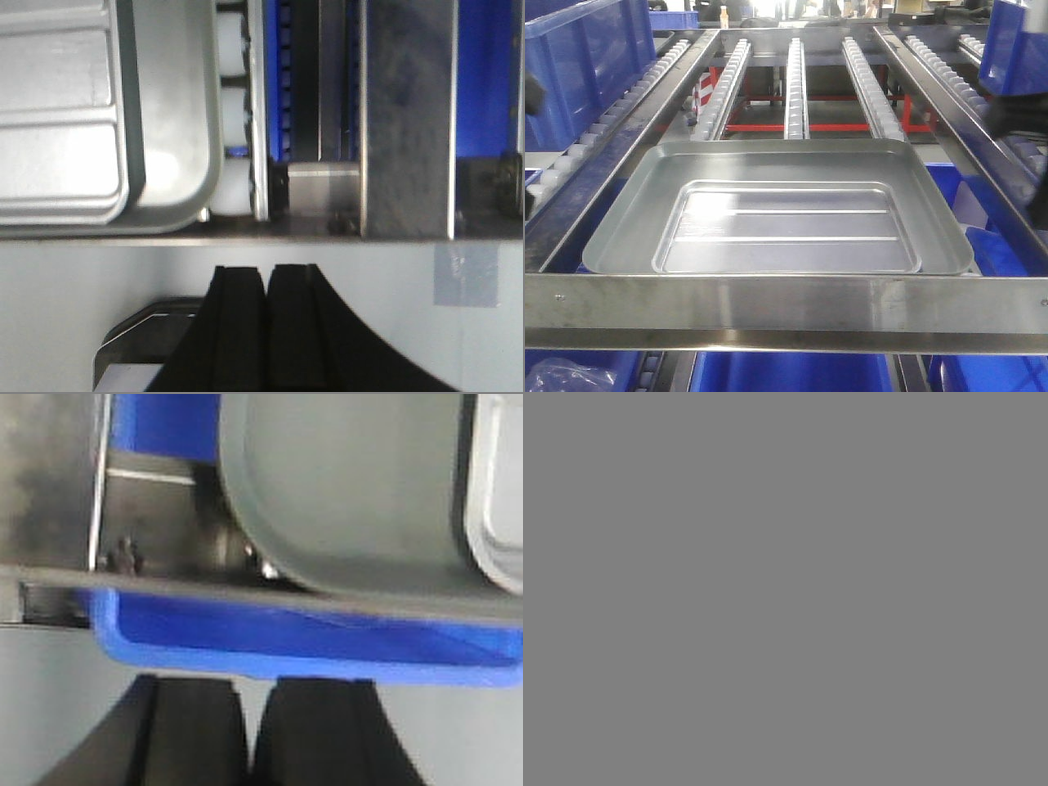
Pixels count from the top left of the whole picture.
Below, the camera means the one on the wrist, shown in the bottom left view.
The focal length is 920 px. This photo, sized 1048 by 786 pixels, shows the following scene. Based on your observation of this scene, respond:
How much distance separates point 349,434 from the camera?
0.217 meters

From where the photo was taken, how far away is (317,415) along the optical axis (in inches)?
8.45

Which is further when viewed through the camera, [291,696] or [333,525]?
[333,525]

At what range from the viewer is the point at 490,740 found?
1.096 meters

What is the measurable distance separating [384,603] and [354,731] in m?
0.112

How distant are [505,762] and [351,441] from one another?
92.5 cm

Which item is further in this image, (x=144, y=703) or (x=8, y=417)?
(x=8, y=417)

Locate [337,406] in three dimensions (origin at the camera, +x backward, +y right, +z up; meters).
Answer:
(-0.216, 0.018, 0.044)

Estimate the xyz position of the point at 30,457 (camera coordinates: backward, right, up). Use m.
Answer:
(-0.193, -0.049, 0.028)

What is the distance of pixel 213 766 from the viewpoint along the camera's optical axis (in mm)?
96

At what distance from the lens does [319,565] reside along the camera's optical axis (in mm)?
209

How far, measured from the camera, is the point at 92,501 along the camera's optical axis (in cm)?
20.0

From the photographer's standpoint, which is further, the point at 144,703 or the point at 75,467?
the point at 75,467

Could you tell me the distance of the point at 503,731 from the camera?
1107 millimetres

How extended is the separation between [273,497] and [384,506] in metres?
0.028

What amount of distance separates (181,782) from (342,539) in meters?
0.129

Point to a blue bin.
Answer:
(313, 651)

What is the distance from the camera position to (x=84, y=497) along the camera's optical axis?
199mm
